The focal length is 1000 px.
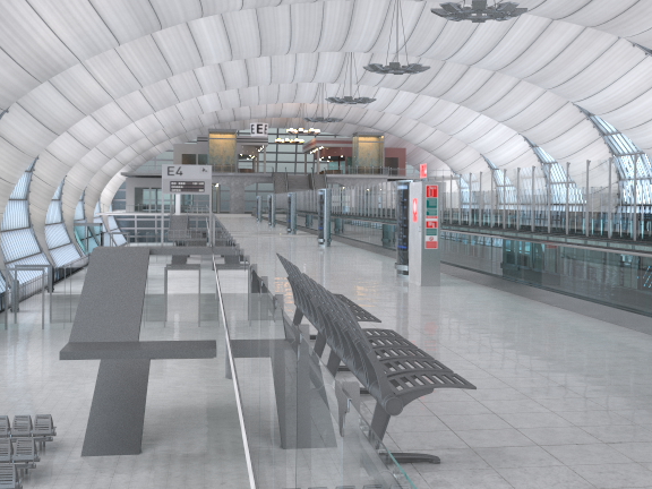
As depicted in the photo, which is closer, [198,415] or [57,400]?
[198,415]

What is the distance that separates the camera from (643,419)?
666 cm

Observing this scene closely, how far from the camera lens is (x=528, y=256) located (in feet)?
50.9

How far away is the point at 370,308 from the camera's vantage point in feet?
44.9

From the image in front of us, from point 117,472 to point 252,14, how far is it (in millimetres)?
41321

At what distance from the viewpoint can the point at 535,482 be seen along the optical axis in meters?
5.17

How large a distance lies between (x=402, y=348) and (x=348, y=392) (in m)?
4.77

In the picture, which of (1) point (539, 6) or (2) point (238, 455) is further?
(1) point (539, 6)

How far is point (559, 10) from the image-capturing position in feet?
165

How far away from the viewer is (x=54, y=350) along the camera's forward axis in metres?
44.0

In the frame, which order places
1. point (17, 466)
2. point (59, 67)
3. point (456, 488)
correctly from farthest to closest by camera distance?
1. point (59, 67)
2. point (17, 466)
3. point (456, 488)

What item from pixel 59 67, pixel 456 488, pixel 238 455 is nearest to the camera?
pixel 456 488

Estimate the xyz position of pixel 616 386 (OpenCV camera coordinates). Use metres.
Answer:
(2.30, 1.12, 7.87)

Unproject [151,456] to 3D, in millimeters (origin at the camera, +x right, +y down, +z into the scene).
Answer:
(-4358, 5305, 25773)

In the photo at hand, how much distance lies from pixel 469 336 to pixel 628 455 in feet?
16.8

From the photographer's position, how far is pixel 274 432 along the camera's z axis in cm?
392

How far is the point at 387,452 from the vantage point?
60.3 inches

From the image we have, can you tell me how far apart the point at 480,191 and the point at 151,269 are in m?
30.7

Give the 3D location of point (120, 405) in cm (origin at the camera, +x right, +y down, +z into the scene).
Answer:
(-560, 440, 2814)

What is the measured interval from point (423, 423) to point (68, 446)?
72.2 ft

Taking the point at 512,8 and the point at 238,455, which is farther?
the point at 512,8

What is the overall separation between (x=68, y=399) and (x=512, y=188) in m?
18.2

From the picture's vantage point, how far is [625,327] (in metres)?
11.6
